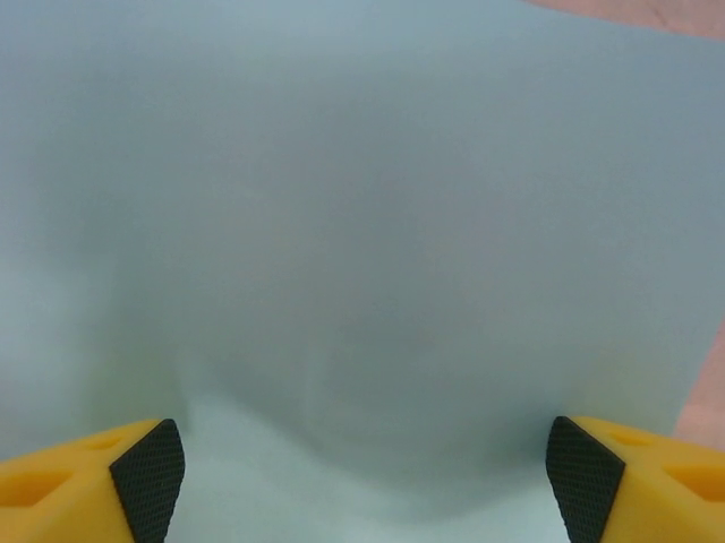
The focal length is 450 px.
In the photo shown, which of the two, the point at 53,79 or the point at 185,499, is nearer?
the point at 53,79

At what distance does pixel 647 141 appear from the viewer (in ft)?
0.245

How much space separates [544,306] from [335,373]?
0.143 ft

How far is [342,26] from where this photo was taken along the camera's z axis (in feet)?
0.247

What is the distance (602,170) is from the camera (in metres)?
0.077

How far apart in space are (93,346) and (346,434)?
5.9 cm

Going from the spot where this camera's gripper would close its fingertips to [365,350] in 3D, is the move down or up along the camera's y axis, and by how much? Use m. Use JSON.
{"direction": "up", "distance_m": 0.019}

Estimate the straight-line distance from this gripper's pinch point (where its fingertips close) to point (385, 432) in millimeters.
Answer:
5

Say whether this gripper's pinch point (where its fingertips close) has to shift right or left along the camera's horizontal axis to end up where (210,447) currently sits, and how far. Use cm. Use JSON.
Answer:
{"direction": "left", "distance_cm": 3.5}

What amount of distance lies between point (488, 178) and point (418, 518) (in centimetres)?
7.7

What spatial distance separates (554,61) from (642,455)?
66 millimetres

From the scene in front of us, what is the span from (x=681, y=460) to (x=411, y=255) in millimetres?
55

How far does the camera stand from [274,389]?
9.6 centimetres

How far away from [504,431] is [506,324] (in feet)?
0.079

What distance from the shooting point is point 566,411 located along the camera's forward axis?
0.090 meters

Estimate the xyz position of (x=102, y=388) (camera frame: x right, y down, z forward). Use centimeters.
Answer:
(-5.8, 2.6, 10.1)

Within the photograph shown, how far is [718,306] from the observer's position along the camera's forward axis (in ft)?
0.265

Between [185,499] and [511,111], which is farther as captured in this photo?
[185,499]

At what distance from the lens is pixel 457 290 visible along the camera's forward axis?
0.085 meters

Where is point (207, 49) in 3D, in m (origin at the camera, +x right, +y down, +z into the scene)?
(-0.027, -0.040, 0.079)

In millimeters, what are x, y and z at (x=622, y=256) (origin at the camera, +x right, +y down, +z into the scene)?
(48, -3, 80)

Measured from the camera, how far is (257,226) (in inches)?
3.40

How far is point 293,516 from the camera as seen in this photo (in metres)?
0.105

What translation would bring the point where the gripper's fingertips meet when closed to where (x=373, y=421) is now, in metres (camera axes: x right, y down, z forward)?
(0.002, -0.003, 0.002)
